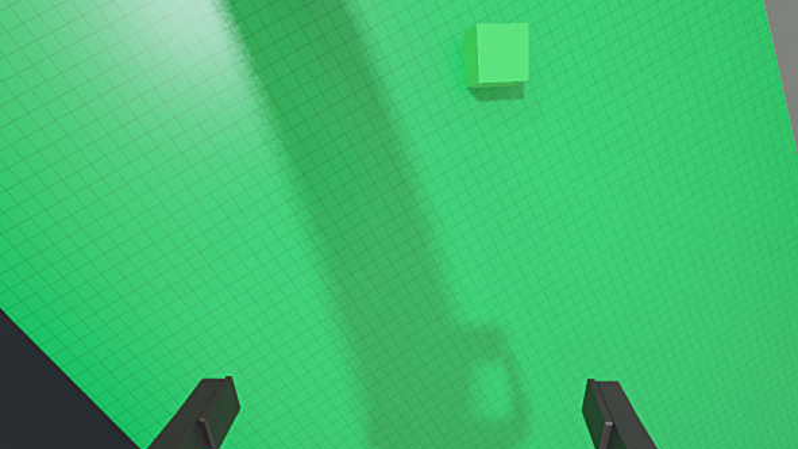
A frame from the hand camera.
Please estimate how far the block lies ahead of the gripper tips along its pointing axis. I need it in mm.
297 millimetres
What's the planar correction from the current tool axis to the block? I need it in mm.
right 49 millimetres; up 72 millimetres
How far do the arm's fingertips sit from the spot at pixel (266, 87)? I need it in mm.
310 millimetres
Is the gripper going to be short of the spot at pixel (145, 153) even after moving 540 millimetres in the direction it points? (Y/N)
N
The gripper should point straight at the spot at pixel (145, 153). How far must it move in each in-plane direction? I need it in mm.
left 215 millimetres; up 7 millimetres
